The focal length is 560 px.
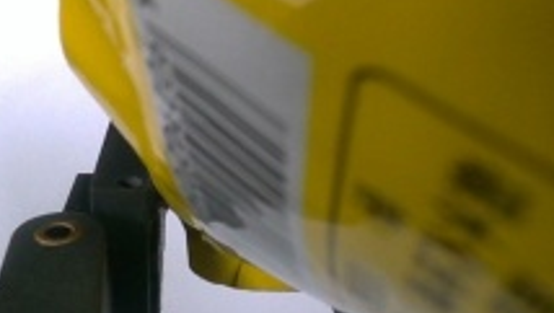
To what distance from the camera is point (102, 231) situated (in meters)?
0.077

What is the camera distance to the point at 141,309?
86mm

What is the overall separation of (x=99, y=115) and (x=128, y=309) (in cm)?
19.9

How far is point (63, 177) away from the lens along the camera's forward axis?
9.72 inches

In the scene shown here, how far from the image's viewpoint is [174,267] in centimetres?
21.4

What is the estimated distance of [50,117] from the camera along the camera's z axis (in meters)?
0.272

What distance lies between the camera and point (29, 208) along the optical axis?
239mm

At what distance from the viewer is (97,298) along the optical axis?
6.6 centimetres

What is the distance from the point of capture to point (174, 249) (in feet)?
0.716

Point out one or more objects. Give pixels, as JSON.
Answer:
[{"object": "barcode label", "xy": [218, 109]}]

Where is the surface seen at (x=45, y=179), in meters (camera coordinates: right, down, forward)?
(-0.107, 0.011, 0.247)

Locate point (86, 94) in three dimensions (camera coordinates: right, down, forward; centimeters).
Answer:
(-9.8, -3.2, 27.8)
